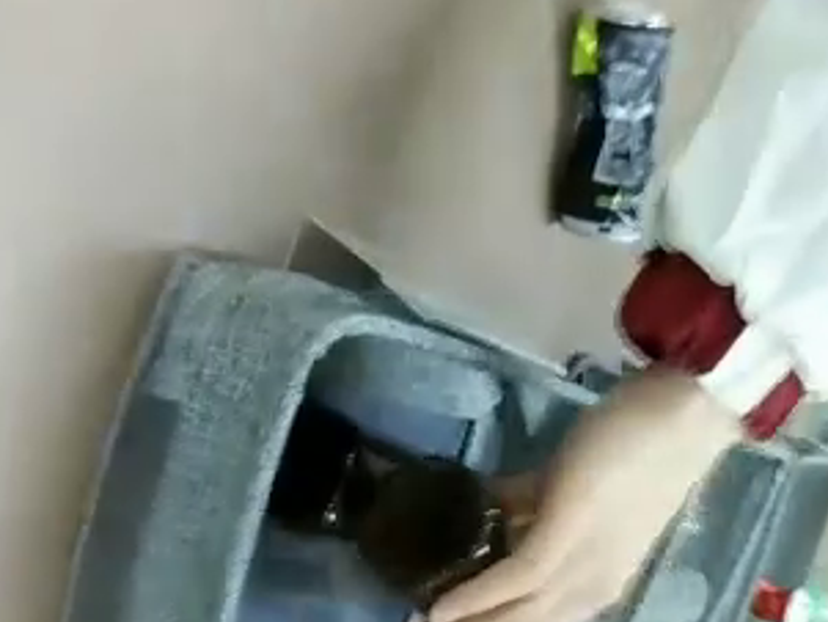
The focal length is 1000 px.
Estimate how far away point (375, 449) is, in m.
0.441
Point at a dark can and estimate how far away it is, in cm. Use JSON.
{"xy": [620, 48], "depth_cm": 50.6}
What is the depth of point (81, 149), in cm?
31.7
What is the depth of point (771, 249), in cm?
34.2
